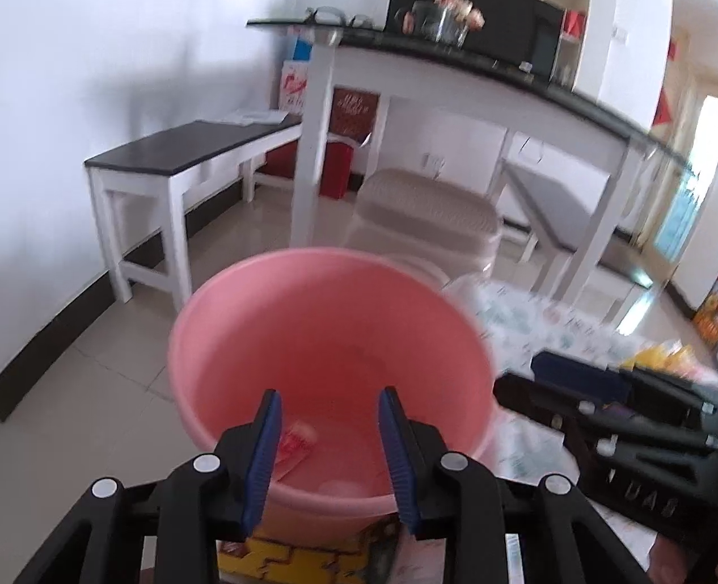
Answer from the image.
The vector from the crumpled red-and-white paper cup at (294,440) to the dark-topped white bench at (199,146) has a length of 751 mm.
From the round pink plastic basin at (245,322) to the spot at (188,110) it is 1059 mm.
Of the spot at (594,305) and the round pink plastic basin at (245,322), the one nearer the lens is the round pink plastic basin at (245,322).
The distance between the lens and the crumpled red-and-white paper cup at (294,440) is 360 mm.
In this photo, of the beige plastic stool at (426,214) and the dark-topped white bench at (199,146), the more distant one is the dark-topped white bench.
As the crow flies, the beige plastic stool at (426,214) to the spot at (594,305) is 1451 mm.
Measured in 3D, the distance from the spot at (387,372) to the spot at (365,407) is 57 mm.
